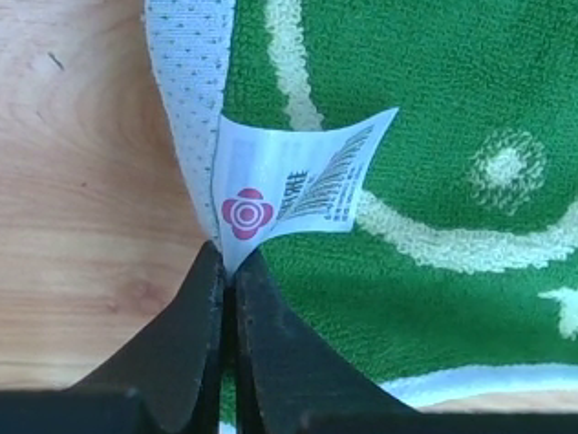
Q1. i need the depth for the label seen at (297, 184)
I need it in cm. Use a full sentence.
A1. The z-distance from the camera to the label seen at (297, 184) is 14.6 centimeters.

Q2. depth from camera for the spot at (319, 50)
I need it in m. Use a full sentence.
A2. The spot at (319, 50) appears at a camera distance of 0.147 meters.

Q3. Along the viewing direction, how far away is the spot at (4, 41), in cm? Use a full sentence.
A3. The estimated depth of the spot at (4, 41) from the camera is 13.9 centimeters.

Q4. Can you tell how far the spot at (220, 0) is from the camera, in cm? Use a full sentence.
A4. The spot at (220, 0) sits 13.7 centimeters from the camera.

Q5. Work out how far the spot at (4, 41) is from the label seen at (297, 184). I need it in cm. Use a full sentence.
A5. A string stretched from the spot at (4, 41) to the label seen at (297, 184) would measure 6.6 centimeters.

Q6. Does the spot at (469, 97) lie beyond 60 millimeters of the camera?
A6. Yes

